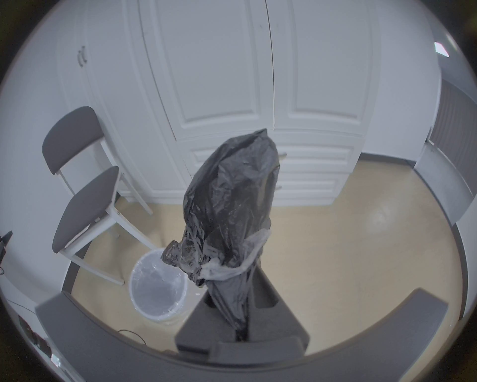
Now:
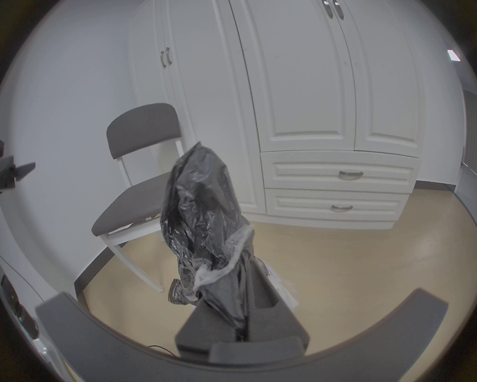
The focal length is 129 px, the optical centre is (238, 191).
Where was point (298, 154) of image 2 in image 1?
[212, 139]
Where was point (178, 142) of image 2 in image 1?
[102, 142]
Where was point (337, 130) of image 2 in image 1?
[250, 109]
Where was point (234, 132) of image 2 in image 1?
[148, 124]
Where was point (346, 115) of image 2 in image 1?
[262, 90]
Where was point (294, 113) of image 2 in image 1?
[200, 96]
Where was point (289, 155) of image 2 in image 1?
[204, 141]
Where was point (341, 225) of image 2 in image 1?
[276, 202]
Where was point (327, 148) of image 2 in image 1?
[242, 130]
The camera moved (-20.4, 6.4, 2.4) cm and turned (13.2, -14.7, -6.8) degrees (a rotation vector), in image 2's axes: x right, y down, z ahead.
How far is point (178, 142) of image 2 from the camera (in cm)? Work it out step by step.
Match in image 1: (102, 142)
Lens distortion: too large to triangulate
Estimated depth: about 60.5 cm
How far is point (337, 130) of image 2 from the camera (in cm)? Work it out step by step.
Match in image 1: (250, 109)
Lens distortion: too large to triangulate
Estimated depth: about 39.2 cm
